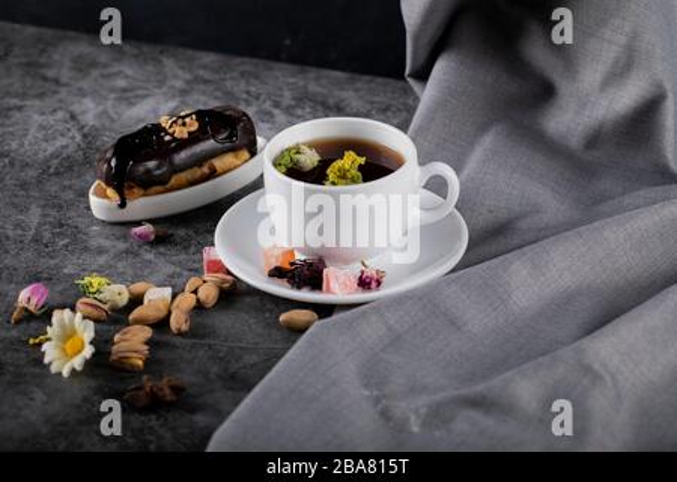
Input: how long the white saucer at 396,277 in real life
Output: 14 centimetres
Input: 11 centimetres wide hole, the chocolate eclair at 175,154 pass or not
(Y/N)
Output: Y
Input: Quick one: is the cup handle at 450,192 under 5 centimetres wide? (Y/N)
Output: Y
Input: is the white teacup at 351,205 thinner than 4.8 centimetres across
(Y/N)
Output: N
Input: How much length does the daisy flower at 68,342 have?
Output: 3 centimetres
